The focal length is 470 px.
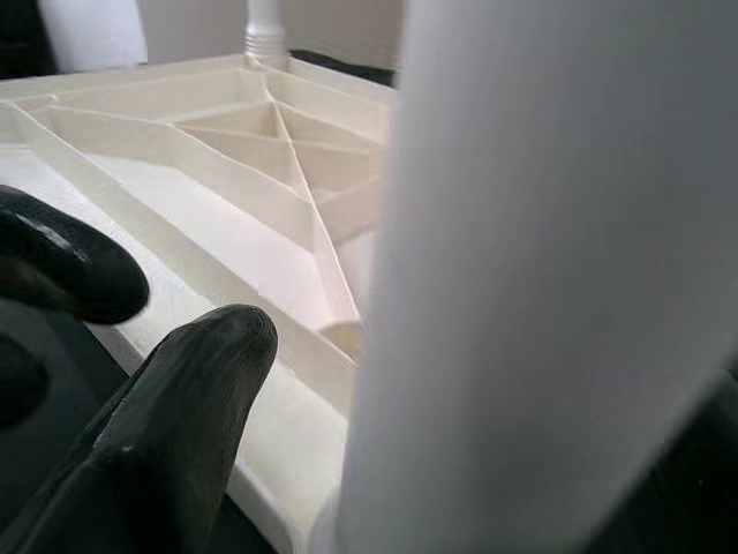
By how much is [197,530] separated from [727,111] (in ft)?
0.247

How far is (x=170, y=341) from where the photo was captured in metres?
0.073

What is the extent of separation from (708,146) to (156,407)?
66 millimetres

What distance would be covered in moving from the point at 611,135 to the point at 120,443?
6.2 centimetres

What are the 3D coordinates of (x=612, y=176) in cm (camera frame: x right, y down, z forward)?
(2.1, -0.8, 4.0)

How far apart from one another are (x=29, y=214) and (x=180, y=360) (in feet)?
0.181

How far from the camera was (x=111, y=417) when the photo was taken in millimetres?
60

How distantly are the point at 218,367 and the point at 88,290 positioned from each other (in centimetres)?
4.4

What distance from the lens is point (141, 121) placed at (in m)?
0.356

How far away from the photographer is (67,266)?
0.093m

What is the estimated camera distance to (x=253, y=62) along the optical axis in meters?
0.531

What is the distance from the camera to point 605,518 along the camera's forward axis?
0.213 ft

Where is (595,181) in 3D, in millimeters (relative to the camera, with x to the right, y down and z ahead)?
(20, -8, 40)

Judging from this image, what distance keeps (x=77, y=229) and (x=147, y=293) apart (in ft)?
0.064

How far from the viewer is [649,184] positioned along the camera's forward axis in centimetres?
4.1

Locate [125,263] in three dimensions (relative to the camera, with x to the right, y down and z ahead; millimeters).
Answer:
(-53, -2, 102)

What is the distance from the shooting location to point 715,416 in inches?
2.44

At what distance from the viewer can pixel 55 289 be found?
0.315 ft
